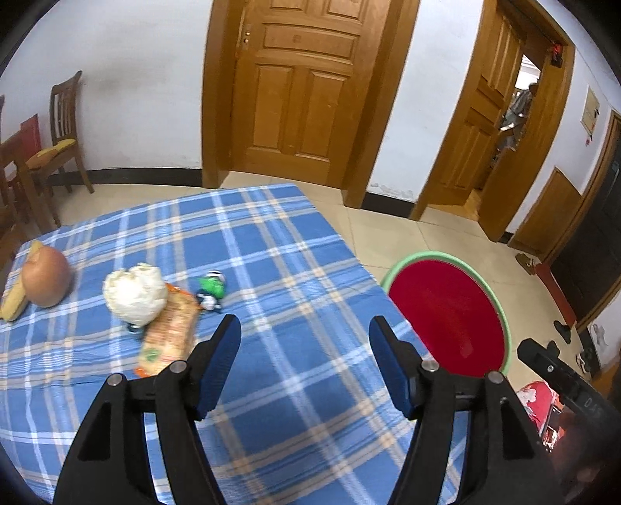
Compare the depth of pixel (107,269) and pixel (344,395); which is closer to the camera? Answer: pixel (344,395)
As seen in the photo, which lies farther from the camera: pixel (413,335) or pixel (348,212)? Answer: pixel (348,212)
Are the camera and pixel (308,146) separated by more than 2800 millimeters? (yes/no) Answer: no
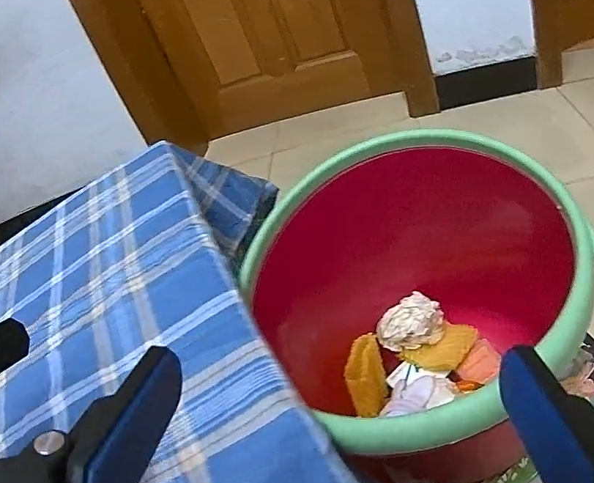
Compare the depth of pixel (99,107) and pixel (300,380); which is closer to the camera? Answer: pixel (300,380)
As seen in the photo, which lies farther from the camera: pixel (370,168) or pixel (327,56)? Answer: pixel (327,56)
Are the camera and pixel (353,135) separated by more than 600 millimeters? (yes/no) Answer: yes
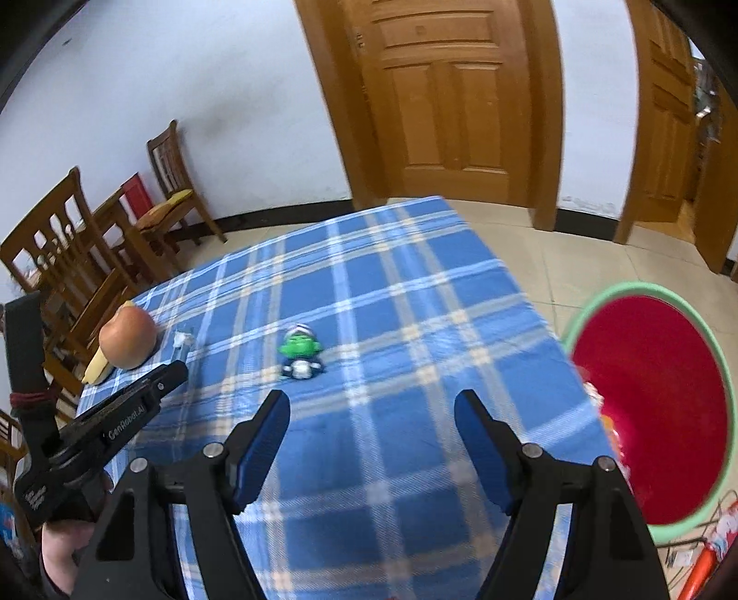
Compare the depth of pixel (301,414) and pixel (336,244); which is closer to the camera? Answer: pixel (301,414)
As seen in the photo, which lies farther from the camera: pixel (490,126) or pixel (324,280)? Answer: pixel (490,126)
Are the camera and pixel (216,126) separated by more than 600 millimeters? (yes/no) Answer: yes
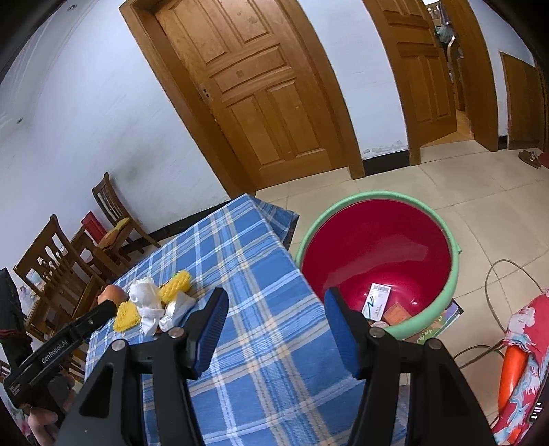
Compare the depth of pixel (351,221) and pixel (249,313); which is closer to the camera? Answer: pixel (249,313)
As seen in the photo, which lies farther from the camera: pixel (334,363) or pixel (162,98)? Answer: pixel (162,98)
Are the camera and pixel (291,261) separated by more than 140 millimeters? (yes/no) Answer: yes
